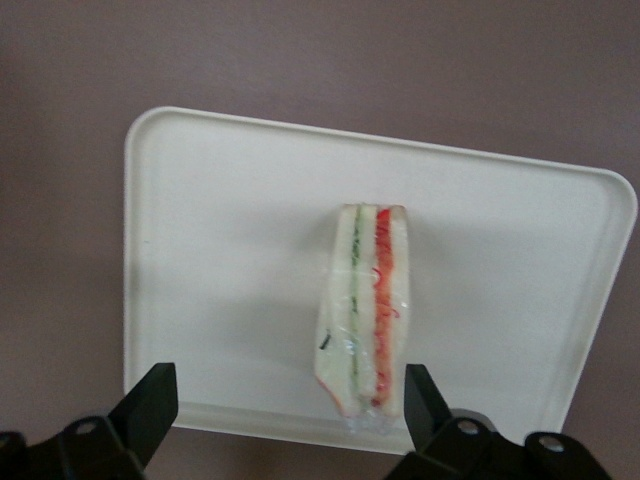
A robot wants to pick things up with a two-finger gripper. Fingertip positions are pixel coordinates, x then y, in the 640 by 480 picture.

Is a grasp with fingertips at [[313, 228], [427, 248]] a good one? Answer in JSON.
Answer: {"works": false, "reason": "off_balance"}

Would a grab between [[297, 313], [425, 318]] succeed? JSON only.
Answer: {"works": true}

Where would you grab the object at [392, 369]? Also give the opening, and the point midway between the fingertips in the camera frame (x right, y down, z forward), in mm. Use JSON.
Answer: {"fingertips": [[303, 306], [418, 320]], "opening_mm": 78, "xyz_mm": [26, 46, 261]}

